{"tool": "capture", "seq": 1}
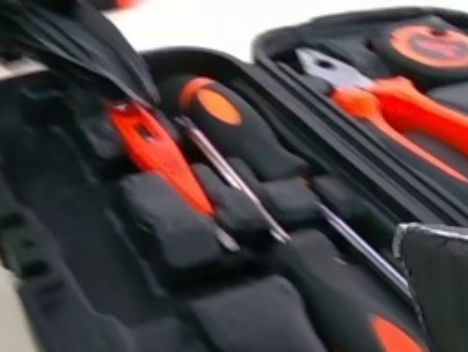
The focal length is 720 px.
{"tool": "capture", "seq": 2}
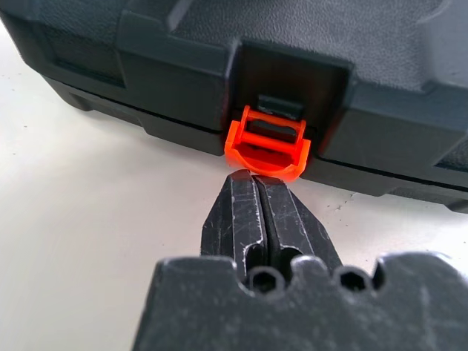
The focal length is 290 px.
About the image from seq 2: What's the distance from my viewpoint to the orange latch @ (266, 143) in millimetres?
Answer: 99 mm from the camera.
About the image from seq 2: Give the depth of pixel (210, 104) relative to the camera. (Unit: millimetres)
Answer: About 100 mm from the camera.
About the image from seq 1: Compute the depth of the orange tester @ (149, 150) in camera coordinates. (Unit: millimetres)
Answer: Depth: 292 mm.
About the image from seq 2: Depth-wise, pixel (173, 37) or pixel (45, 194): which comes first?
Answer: Pixel (173, 37) is the nearer one.
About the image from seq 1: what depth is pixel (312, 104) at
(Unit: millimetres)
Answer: It's roughly 322 mm from the lens.
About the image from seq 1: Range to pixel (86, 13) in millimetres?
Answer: Close to 313 mm.
